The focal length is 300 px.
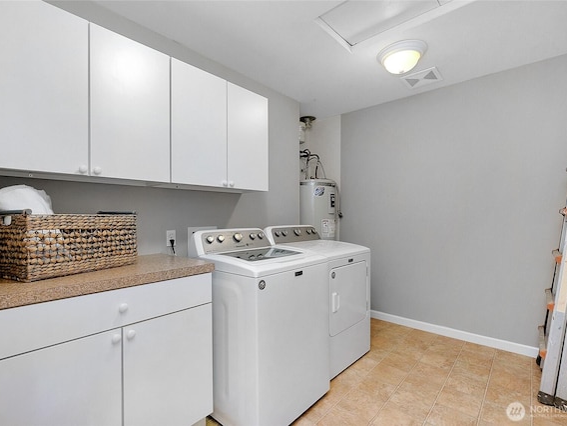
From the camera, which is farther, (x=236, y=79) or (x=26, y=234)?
(x=236, y=79)

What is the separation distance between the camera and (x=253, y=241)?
7.44 ft

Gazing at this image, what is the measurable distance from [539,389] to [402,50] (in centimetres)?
235

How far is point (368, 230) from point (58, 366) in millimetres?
2872

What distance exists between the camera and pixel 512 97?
8.04 feet

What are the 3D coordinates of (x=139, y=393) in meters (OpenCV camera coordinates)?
(-0.61, 0.76, 1.24)

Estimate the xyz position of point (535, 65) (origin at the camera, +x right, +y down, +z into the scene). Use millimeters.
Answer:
(1976, -1155, 2357)

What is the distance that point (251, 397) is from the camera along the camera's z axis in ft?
4.90

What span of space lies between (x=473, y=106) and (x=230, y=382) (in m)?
2.88

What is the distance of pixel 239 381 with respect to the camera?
5.08ft

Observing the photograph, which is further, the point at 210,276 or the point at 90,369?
the point at 210,276

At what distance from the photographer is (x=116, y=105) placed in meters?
1.43

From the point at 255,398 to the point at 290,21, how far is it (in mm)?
2147

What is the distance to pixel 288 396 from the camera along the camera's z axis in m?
1.62

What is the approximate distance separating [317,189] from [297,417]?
2106 mm

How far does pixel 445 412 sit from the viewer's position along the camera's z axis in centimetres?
174

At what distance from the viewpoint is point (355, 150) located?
3.38m

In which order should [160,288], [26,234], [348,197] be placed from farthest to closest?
[348,197] → [160,288] → [26,234]

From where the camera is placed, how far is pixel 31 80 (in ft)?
3.84

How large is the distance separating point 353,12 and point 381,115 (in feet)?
5.02

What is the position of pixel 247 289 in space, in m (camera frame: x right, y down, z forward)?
(-0.19, 0.39, 1.51)

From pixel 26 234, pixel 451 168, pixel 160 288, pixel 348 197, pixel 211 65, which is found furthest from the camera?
pixel 348 197

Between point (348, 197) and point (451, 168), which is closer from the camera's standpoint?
point (451, 168)
